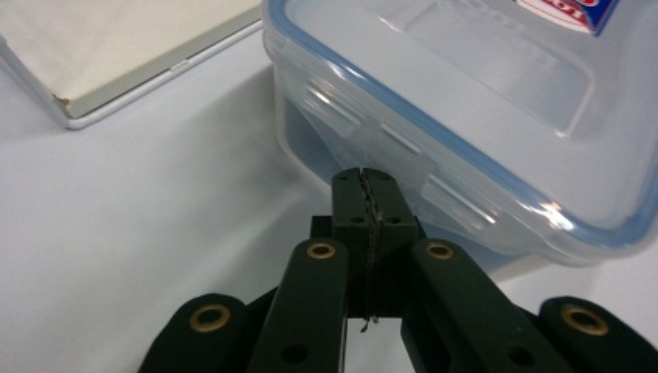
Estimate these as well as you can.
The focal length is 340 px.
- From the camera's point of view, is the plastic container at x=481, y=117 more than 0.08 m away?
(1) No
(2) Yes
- 2
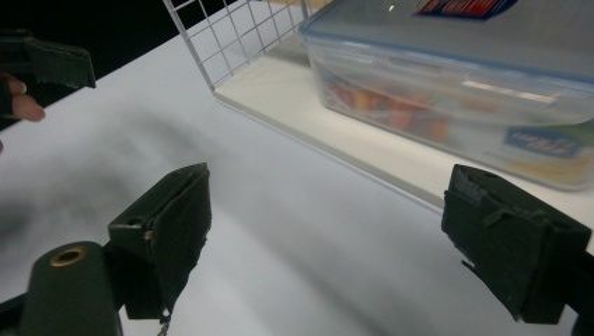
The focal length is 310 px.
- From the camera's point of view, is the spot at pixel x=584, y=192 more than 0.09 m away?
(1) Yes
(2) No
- 1
